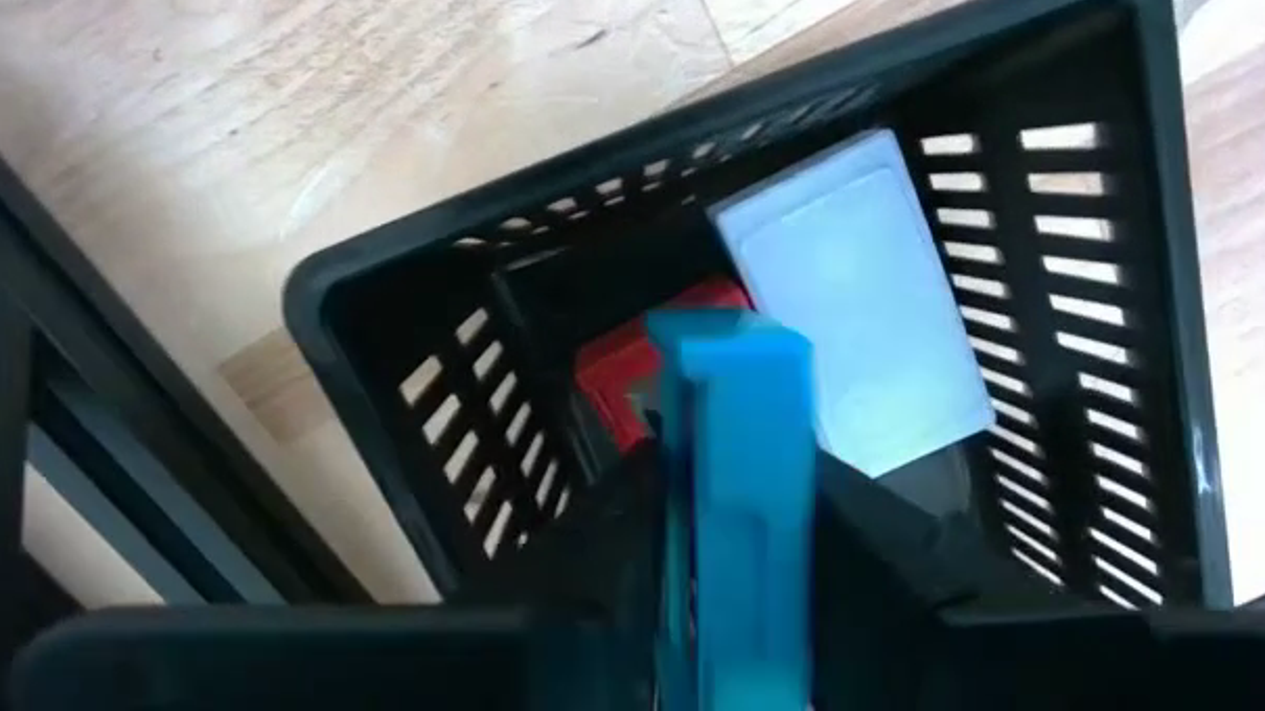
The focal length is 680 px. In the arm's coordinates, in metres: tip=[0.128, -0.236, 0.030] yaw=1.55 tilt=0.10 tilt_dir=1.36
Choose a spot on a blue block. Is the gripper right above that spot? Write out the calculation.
Blue block: at (732, 408)
Spot straight below the gripper: (715, 459)
Error right in the image: about -0.003 m
Error up in the image: about 0.022 m
Image right, in the arm's axes = (cos(yaw), sin(yaw)) = (cos(1.55), sin(1.55)) = (0.021, 1.000)
Image up, in the arm's axes = (-sin(yaw), cos(yaw)) = (-1.000, 0.021)
Move = error right * image right + error up * image up = -0.003 * (0.021, 1.000) + 0.022 * (-1.000, 0.021) = (-0.022, -0.003) m
New position = tip + move = (0.128, -0.236) + (-0.022, -0.003) = (0.106, -0.239) m
Length of the move = sqrt((-0.022)^2 + (-0.003)^2) = 0.022 m
Lined up (within 0.02 m)? 0.022 >= 0.02, so no
